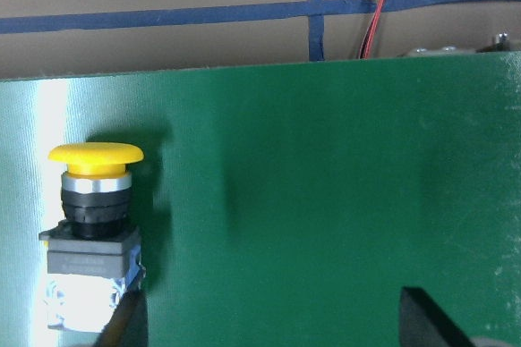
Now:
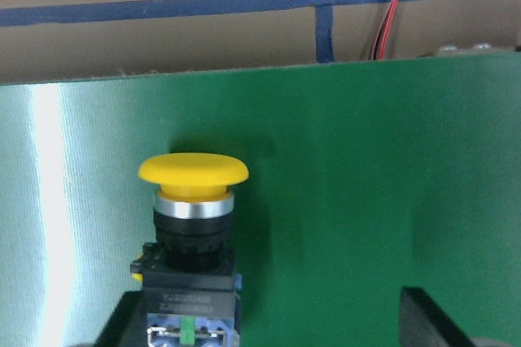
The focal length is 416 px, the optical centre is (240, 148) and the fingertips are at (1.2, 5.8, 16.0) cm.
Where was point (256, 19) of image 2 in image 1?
[256, 27]
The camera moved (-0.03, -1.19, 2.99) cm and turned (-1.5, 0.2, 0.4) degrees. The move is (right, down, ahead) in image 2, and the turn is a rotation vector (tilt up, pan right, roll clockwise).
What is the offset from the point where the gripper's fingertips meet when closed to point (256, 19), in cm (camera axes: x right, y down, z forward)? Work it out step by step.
Same point in image 1: (256, 27)
Lens distortion: small
With the camera's turn undone = (256, 27) rotated by (1.5, -0.2, -0.4) degrees = (254, 15)
Parallax in y = 15 - 19 = -4 px, too small to triangulate
Depth by eye ~ 23.7 cm
Right of the camera = (x - centre x) * depth / focal length = (256 - 240) * 23.7 / 416 = 0.9 cm
Down from the camera = (y - centre y) * depth / focal length = (19 - 148) * 23.7 / 416 = -7.3 cm
Offset = (right, down, depth) - fingertips = (0.9, -7.3, 23.7) - (1.2, 5.8, 16.0) = (-0.3, -13.1, 7.7) cm
Would the fingertips close on that exact spot? no
